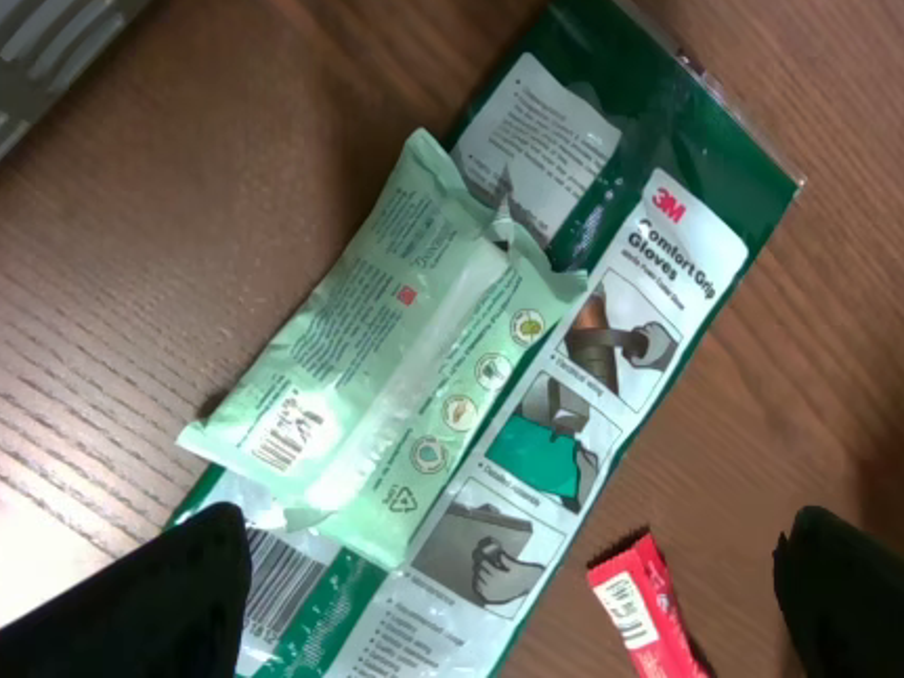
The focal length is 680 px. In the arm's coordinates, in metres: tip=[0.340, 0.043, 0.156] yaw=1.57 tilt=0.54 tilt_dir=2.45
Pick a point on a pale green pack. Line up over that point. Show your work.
Pale green pack: pixel (345, 425)
Where the gripper would land: (359, 388)
Gap right in the image ~ -0.005 m
Gap up in the image ~ -0.012 m
Image right, in the arm's axes = (cos(yaw), sin(yaw)) = (cos(1.57), sin(1.57)) = (0.001, 1.000)
Image up, in the arm's axes = (-sin(yaw), cos(yaw)) = (-1.000, 0.001)
Move = gap right * image right + gap up * image up = -0.005 * (0.001, 1.000) + (-0.012) * (-1.000, 0.001) = (0.012, -0.005) m
New position = tip + move = (0.340, 0.043) + (0.012, -0.005) = (0.352, 0.038) m
Distance to move = sqrt(0.012**2 + (-0.005)**2) = 0.013 m
Already lined up (within 0.02 m)? 0.013 < 0.02, so yes
